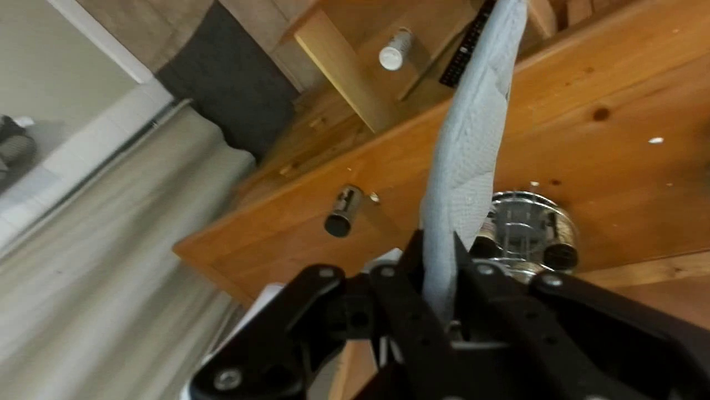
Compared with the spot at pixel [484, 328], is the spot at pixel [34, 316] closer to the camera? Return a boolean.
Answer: False
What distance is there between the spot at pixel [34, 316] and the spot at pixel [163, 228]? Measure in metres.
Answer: About 0.5 m.
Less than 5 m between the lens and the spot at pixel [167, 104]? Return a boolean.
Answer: True
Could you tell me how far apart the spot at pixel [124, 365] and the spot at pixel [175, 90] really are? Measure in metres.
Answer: About 1.2 m.
